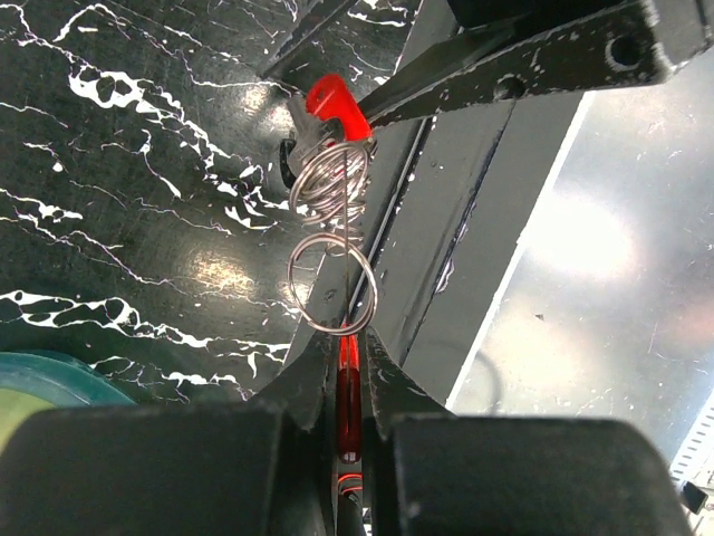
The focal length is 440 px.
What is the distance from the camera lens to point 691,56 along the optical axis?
3.98 inches

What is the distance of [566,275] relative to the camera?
417 millimetres

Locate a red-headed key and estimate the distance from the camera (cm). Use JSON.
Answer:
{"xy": [335, 101], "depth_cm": 15.8}

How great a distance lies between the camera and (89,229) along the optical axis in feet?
1.005

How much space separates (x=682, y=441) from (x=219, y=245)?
588mm

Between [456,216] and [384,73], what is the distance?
12.9 centimetres

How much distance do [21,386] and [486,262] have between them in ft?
1.135

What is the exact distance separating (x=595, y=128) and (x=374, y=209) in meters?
0.212

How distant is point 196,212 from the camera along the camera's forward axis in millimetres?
322

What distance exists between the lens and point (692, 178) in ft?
1.388

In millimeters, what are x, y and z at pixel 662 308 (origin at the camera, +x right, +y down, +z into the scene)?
(324, 39, 460)

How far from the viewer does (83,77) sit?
11.09 inches

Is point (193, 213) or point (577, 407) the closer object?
point (193, 213)

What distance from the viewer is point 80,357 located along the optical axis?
0.328 metres

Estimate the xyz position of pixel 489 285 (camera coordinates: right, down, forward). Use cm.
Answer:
(11.9, 1.2, 39.5)

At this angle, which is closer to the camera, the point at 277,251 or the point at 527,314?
the point at 277,251

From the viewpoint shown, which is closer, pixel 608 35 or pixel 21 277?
pixel 608 35

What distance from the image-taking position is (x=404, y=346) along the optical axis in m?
0.392
